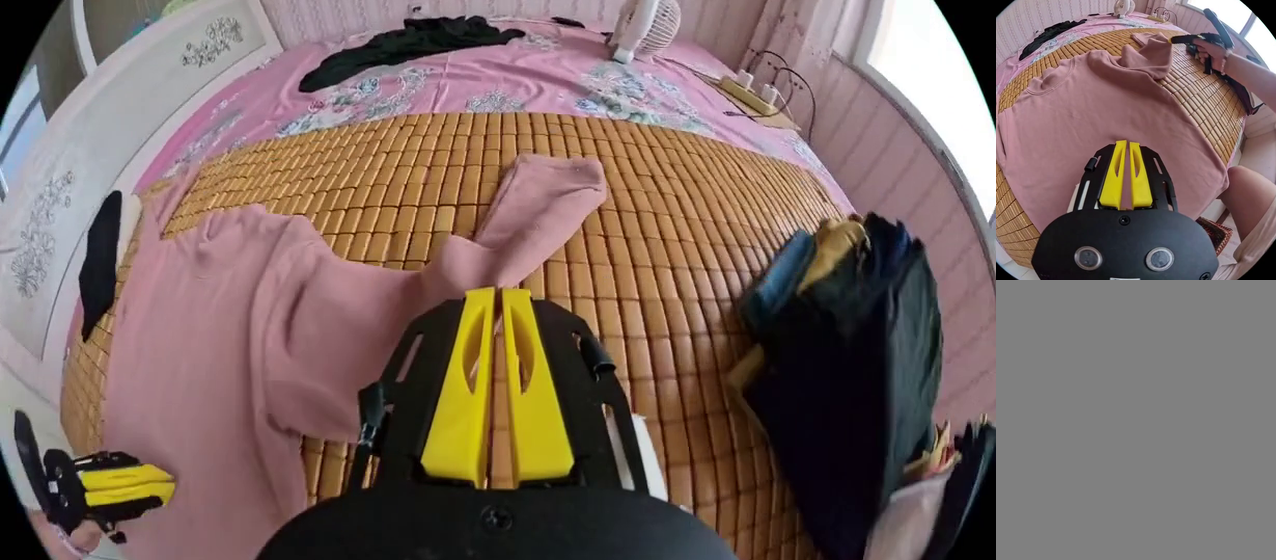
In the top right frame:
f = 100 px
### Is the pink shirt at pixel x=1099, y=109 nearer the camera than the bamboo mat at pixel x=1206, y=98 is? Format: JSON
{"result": true}

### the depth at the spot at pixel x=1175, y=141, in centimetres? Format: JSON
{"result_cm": 29.8}

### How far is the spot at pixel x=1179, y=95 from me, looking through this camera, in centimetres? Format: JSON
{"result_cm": 36.7}

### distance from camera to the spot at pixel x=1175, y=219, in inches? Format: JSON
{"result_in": 1.8}

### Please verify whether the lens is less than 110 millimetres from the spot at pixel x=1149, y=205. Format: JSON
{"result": true}

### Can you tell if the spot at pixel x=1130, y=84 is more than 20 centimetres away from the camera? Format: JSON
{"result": true}

